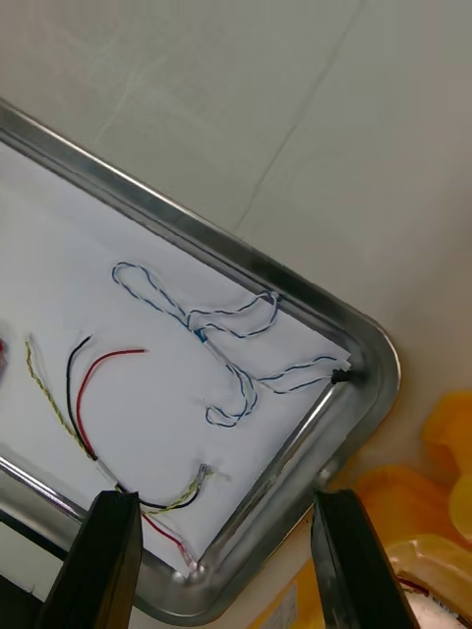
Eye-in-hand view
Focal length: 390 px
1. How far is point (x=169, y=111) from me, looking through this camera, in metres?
Approximately 0.217 metres
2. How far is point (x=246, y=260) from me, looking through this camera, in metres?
Approximately 0.210 metres
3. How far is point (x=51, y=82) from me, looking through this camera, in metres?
Approximately 0.224 metres
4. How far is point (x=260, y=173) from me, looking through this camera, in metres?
Approximately 0.217 metres
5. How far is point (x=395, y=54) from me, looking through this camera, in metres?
Approximately 0.192 metres
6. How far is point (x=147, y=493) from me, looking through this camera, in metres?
Approximately 0.279 metres
